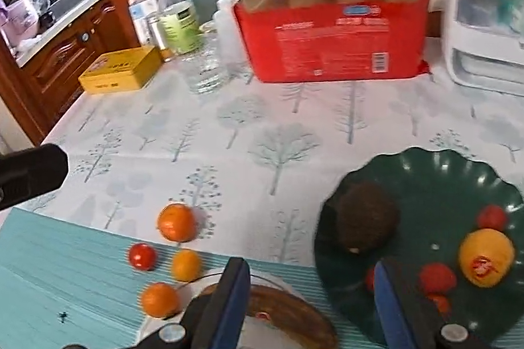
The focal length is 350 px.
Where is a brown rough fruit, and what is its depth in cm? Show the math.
Location: (365, 219)
Endpoints: (363, 181), (371, 251)
Span in the image = √((371 - 363)² + (251 - 181)²) = 70 px
Actual span ≈ 6.9 cm
Depth = focal length · actual span / span in the image = 350 · 6.9 / 70 = 34.5 cm
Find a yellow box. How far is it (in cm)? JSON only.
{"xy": [120, 70], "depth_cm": 61.9}
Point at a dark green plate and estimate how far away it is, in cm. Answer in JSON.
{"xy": [430, 174], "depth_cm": 39.4}
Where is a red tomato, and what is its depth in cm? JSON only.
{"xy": [142, 256], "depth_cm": 35.5}
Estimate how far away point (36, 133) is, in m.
1.120
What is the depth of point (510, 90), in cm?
49.5
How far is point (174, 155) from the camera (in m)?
0.494
